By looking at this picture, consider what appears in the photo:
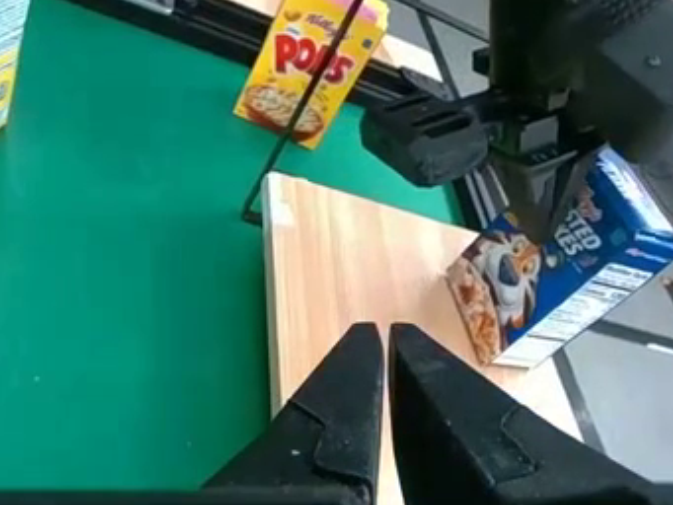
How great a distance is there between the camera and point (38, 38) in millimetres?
471

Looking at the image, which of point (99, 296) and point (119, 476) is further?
point (99, 296)

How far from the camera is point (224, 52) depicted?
0.57 meters

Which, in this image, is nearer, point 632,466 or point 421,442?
point 421,442

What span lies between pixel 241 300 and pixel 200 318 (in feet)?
0.11

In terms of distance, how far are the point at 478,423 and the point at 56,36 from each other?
1.653 feet

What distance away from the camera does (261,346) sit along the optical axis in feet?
1.23

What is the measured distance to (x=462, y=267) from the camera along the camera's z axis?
16.57 inches

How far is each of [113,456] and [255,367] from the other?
3.73 inches

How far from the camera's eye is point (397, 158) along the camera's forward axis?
0.919 ft

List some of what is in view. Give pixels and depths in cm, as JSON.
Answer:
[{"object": "cereal box", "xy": [567, 279], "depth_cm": 34.6}]

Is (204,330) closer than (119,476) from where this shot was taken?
No

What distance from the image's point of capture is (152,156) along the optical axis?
44.2cm

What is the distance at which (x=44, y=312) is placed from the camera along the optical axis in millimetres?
326

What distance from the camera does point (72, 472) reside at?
0.28 m

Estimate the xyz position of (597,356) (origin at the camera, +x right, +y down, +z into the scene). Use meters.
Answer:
(0.802, 0.319, 1.971)

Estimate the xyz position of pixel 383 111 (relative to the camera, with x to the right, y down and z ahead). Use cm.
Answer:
(2.1, -6.4, 29.0)

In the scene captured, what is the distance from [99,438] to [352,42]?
0.32 m
